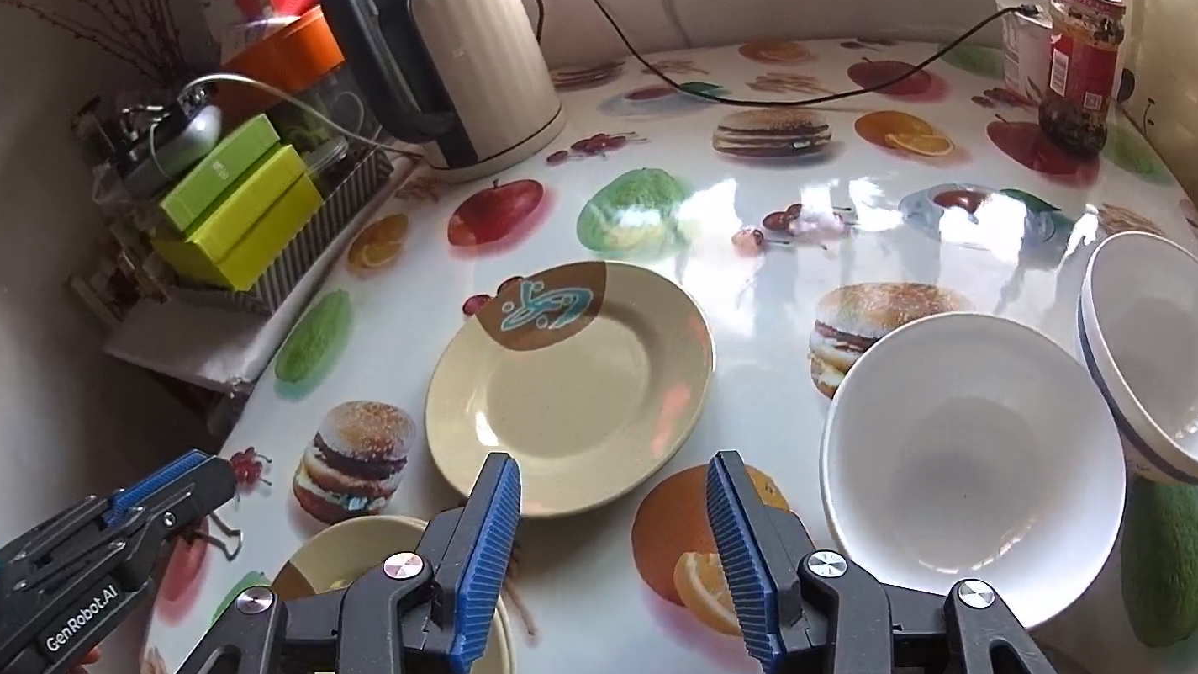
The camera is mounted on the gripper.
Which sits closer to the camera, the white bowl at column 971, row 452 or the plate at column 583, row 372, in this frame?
white bowl

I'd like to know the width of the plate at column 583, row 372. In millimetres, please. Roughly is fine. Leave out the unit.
146

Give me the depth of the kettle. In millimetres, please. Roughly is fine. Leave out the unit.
337

